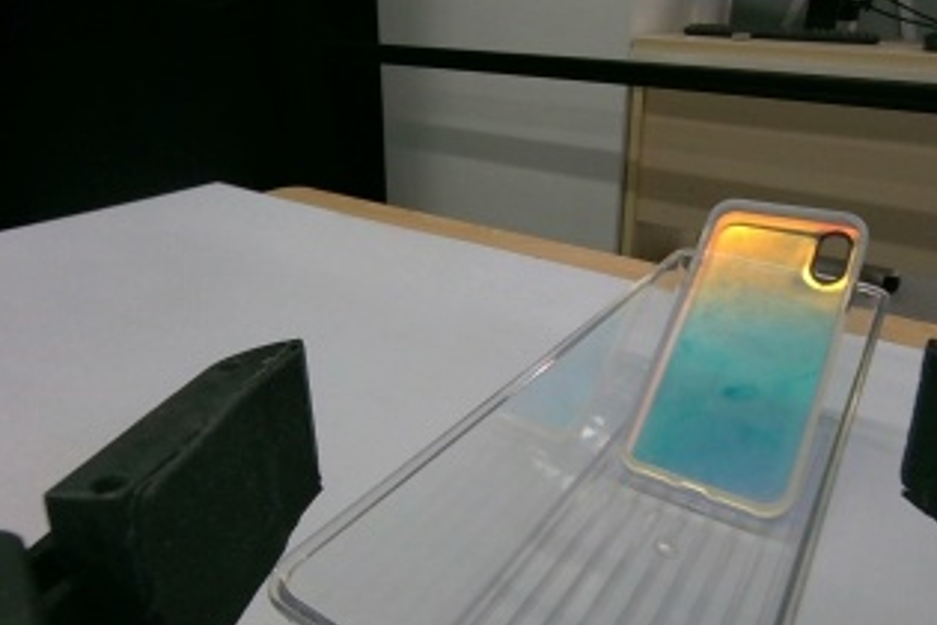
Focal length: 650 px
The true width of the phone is 7 cm.
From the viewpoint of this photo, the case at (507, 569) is 23 cm away.
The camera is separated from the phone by 28 cm.
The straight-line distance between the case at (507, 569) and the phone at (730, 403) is 12 cm.
